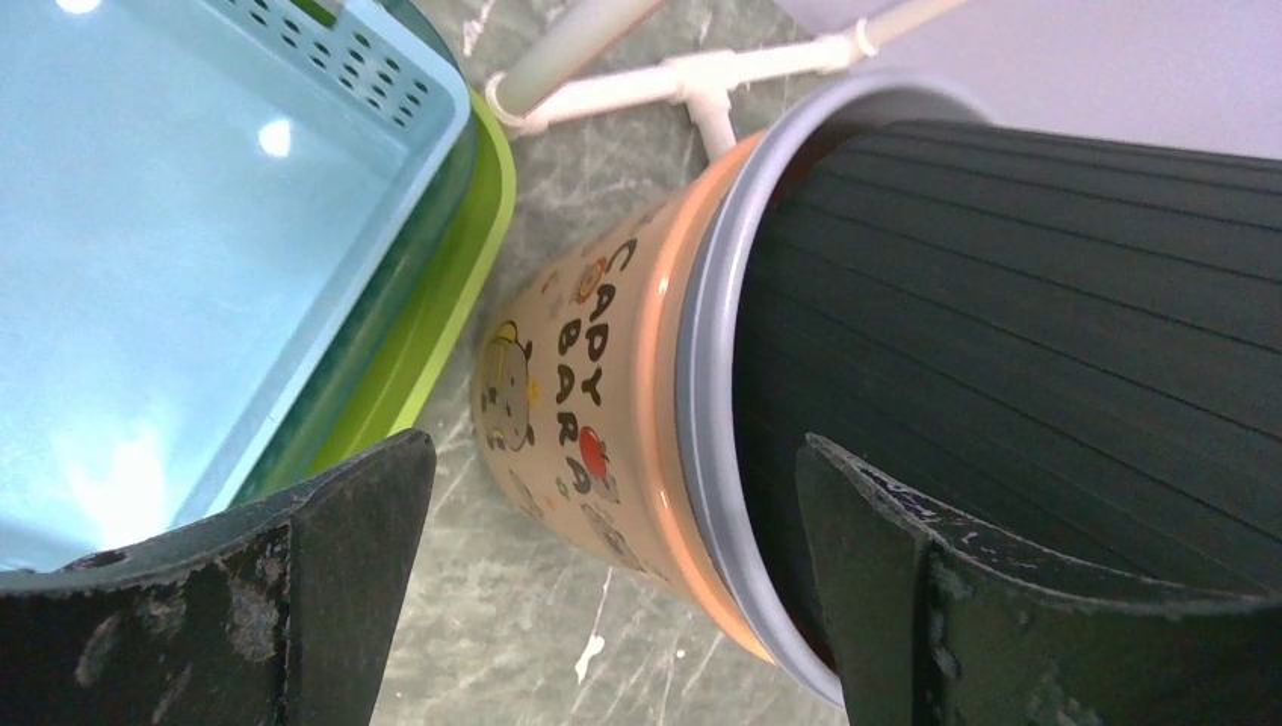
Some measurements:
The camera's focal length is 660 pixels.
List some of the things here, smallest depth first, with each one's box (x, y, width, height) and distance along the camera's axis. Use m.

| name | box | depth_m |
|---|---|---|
| orange capybara bucket | [472, 136, 299, 525] | 0.265 |
| blue plastic basket | [0, 0, 470, 569] | 0.312 |
| green plastic basin | [311, 94, 205, 378] | 0.334 |
| white pipe rack | [485, 0, 483, 159] | 0.374 |

